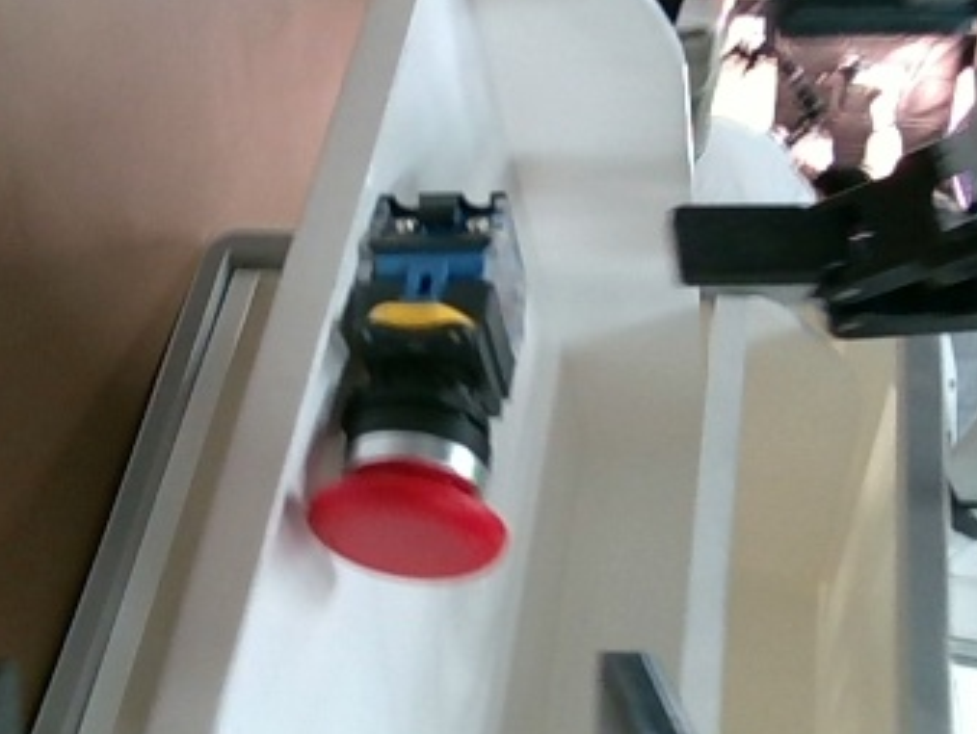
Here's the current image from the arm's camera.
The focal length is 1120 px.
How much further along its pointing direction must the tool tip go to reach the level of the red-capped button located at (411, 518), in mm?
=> 51 millimetres
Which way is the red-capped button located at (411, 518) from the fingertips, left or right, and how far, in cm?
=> 1.5 centimetres right
